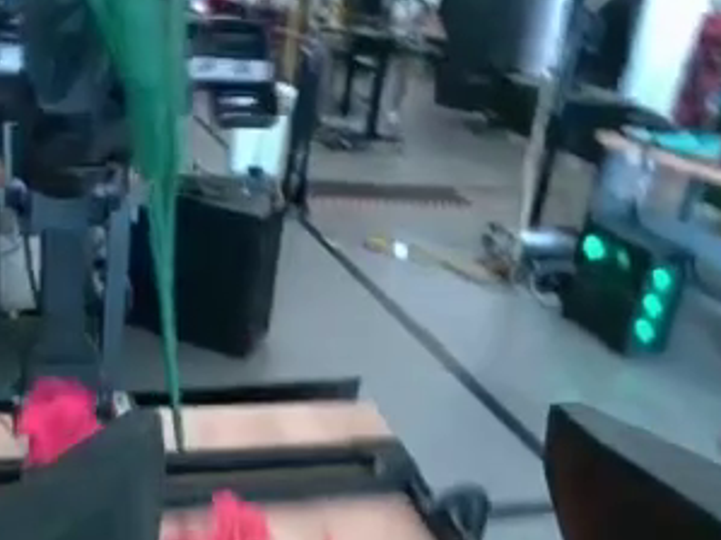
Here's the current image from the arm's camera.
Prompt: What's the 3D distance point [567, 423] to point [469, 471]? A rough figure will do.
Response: 8 feet

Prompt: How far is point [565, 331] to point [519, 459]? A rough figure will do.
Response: 4 feet

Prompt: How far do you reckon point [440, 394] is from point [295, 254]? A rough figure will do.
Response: 5 feet

